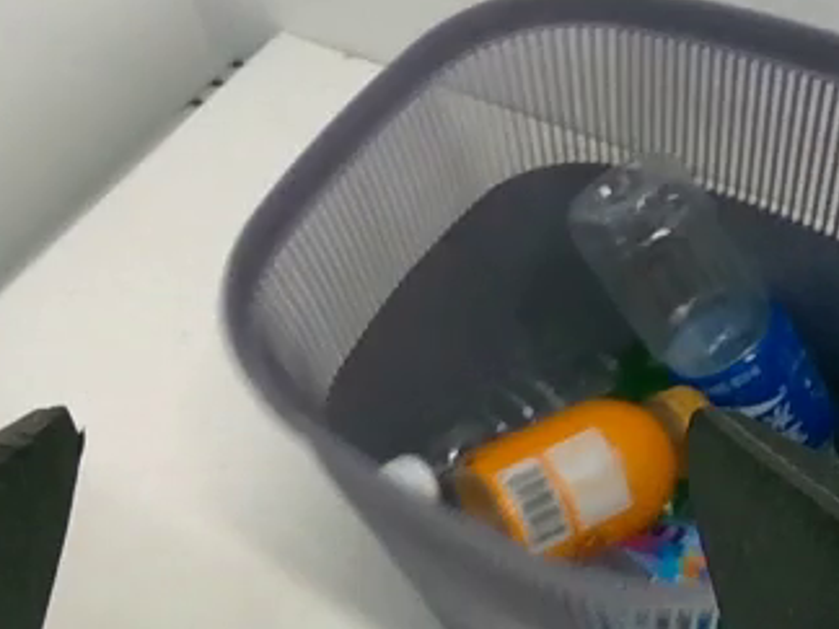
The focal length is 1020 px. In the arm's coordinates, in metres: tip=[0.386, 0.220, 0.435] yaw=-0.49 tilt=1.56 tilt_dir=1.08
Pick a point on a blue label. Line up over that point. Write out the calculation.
Blue label: pixel (770, 379)
Spot straight below the gripper: below the picture
Error right in the picture ≈ 0.121 m
Error up in the picture ≈ 0.200 m
Picture right, in the arm's axes = (cos(yaw), sin(yaw)) = (cos(-0.49), sin(-0.49)) = (0.882, -0.471)
Picture up, in the arm's axes = (-sin(yaw), cos(yaw)) = (0.471, 0.882)
Move = error right * picture right + error up * picture up = 0.121 * (0.882, -0.471) + 0.200 * (0.471, 0.882) = (0.201, 0.119) m
Target = tip + move = (0.386, 0.220) + (0.201, 0.119) = (0.587, 0.339) m
Distance to move = sqrt(0.201^2 + 0.119^2) = 0.234 m
Already lined up (within 0.02 m)? 0.234 >= 0.02, so no
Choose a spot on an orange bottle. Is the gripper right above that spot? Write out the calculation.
Orange bottle: pixel (576, 474)
Spot straight below the gripper: below the picture
Error right in the picture ≈ 0.024 m
Error up in the picture ≈ 0.142 m
Picture right, in the arm's axes = (cos(yaw), sin(yaw)) = (cos(-0.49), sin(-0.49)) = (0.882, -0.471)
Picture up, in the arm's axes = (-sin(yaw), cos(yaw)) = (0.471, 0.882)
Move = error right * picture right + error up * picture up = 0.024 * (0.882, -0.471) + 0.142 * (0.471, 0.882) = (0.088, 0.114) m
Target = tip + move = (0.386, 0.220) + (0.088, 0.114) = (0.474, 0.334) m
Distance to move = sqrt(0.088^2 + 0.114^2) = 0.144 m
Lined up (within 0.02 m)? 0.144 >= 0.02, so no
